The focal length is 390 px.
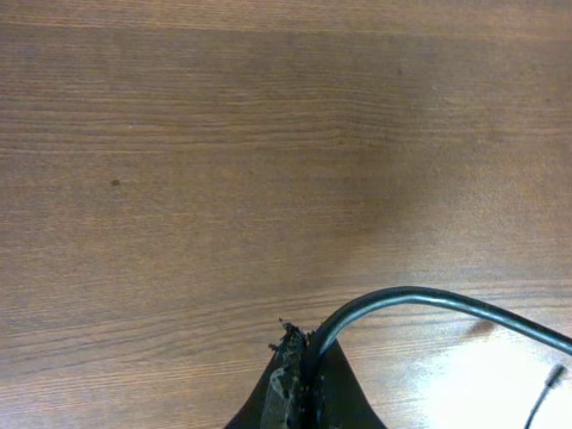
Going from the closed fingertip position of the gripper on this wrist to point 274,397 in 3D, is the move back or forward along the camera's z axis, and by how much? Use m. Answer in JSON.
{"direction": "back", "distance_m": 0.031}

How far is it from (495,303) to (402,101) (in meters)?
0.21

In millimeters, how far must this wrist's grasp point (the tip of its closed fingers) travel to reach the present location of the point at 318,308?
250

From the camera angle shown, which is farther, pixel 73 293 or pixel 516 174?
pixel 516 174

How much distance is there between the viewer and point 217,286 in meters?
0.33

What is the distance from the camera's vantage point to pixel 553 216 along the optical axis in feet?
1.21

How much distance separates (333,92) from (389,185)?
0.10 m

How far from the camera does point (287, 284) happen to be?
337 mm

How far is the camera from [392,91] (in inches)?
14.03

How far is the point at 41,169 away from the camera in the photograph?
320 mm

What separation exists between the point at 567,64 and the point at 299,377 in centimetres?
46.6

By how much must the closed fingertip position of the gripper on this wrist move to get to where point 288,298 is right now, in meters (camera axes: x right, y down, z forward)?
(-0.004, 0.039, 0.241)

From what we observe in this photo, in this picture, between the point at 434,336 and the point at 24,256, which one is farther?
the point at 434,336

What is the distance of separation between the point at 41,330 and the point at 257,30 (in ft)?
1.00

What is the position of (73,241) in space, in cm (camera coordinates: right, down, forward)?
(-16.8, 2.1, 32.0)

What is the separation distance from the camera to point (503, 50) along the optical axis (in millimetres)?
372

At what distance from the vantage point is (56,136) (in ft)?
1.06

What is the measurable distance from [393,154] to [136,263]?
0.24 m

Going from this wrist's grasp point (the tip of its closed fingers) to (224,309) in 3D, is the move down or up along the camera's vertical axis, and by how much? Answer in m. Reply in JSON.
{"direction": "down", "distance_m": 0.046}

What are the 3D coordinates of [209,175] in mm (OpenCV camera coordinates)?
(-64, -33, 334)

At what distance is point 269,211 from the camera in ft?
1.11

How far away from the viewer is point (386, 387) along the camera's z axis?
0.34 meters

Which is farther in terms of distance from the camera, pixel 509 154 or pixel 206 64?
pixel 509 154

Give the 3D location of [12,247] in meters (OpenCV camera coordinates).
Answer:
(-0.211, 0.025, 0.315)

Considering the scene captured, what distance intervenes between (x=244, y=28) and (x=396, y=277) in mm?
261
